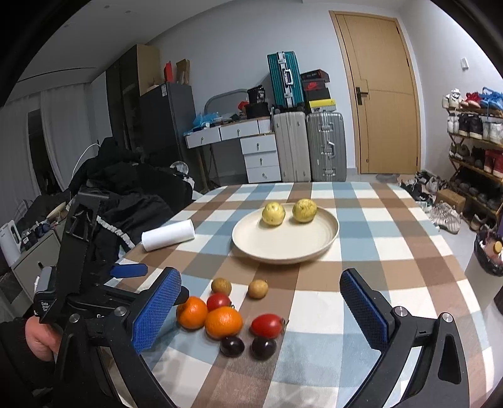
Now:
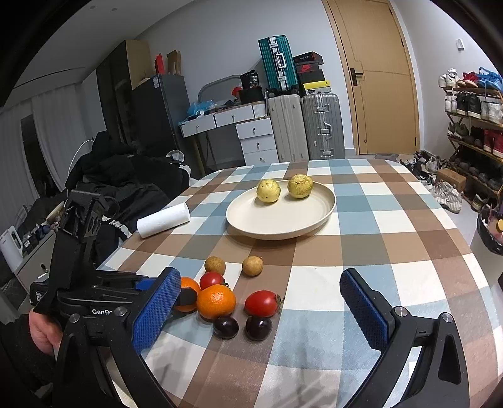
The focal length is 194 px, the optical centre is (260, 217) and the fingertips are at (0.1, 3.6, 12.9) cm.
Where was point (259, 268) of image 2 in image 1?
[264, 292]
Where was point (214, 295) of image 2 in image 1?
[223, 317]
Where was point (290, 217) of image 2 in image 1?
[294, 241]
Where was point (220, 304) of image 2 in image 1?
[229, 326]
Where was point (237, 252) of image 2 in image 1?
[242, 274]
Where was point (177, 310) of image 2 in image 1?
[184, 327]
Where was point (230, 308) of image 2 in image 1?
[237, 329]
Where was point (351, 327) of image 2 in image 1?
[350, 348]
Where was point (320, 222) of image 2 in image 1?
[324, 248]
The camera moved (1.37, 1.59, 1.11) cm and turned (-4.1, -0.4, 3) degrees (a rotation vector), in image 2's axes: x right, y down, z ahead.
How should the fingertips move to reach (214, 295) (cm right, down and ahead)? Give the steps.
Match in image 1: (223, 317)
Lens distortion: significant, but it mostly cancels in the depth
With the camera's turn undone = (223, 317) rotated by (4.1, 0.4, -3) degrees = (230, 302)
Disparity in x = 230 - 214 = 16 px
Pixels from centre = 230 - 260 = -30 px
Depth = (focal length * move right - pixels from centre * move ahead) / disparity = (194 * 1.37 - (-30) * 1.11) / 16 = (265.78 - (-33.3)) / 16 = 299.08 / 16 = 18.7 cm
Right of the camera ~ -4.8 cm
Down from the camera ~ 8.2 cm
Offset = (right, down, depth) - fingertips = (-4.8, 8.2, 18.7) - (0.1, 3.6, 12.9) = (-4.9, 4.6, 5.8) cm
Between the fingers? no
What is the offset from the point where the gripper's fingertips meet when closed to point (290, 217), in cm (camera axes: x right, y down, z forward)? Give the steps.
Match in image 1: (294, 241)
Lens distortion: small
With the camera's turn undone = (294, 241) rotated by (4.1, 0.4, -3) degrees = (296, 225)
Disparity in y = 225 - 217 = 8 px, too small to triangulate
Estimated depth ~ 34.9 cm
Right of the camera = (x - centre x) * depth / focal length = (290 - 260) * 34.9 / 194 = 5.4 cm
Down from the camera = (y - centre y) * depth / focal length = (217 - 217) * 34.9 / 194 = 0.0 cm
Offset = (right, down, depth) - fingertips = (5.4, 0.0, 34.9) - (0.1, 3.6, 12.9) = (5.3, -3.6, 22.0) cm
Between the fingers? no
